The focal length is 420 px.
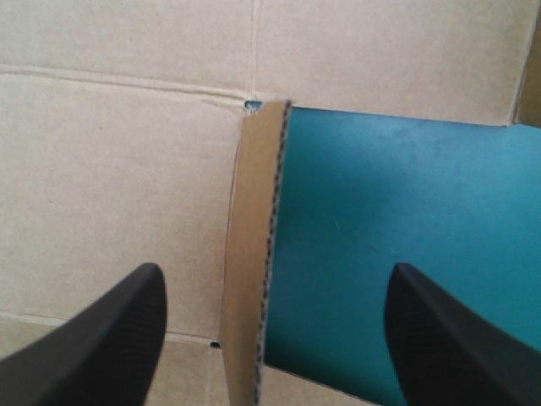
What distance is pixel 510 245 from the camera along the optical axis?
17.1 cm

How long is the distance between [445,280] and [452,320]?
9.7 centimetres

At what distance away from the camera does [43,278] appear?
0.190 metres

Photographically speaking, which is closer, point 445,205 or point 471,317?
point 471,317

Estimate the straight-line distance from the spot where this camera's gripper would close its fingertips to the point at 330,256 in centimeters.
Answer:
6.1

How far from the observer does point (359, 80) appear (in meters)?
0.161

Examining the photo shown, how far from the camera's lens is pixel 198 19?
161 millimetres

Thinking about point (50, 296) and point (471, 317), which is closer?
point (471, 317)

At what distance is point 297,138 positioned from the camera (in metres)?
0.167

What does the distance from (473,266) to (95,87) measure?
171 millimetres

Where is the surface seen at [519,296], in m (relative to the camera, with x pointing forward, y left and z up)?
(0.176, -0.104, -0.047)

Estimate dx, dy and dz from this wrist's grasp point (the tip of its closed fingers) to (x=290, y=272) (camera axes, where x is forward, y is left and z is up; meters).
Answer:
(0.059, -0.008, -0.007)

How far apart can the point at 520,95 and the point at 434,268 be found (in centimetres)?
7.5

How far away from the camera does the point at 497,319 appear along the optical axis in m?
0.179

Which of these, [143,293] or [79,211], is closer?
[143,293]

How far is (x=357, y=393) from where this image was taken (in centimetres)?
19.3

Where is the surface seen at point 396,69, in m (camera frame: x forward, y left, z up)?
(0.159, -0.048, 0.043)

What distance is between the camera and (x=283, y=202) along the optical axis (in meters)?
0.174

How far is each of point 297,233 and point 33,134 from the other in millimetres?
118

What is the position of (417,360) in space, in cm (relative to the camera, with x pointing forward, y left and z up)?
(10.0, -3.5, -4.2)

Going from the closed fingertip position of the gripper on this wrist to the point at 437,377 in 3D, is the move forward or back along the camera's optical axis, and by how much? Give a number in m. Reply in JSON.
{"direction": "back", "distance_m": 0.033}

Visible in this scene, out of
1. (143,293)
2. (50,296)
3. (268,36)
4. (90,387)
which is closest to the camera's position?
(90,387)

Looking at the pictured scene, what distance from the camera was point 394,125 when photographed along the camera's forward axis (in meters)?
0.164

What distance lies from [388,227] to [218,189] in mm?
72

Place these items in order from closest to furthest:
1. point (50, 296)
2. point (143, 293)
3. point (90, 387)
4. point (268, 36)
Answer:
point (90, 387)
point (143, 293)
point (268, 36)
point (50, 296)

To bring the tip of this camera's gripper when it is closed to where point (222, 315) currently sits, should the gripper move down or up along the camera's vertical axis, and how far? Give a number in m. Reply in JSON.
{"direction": "down", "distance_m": 0.025}
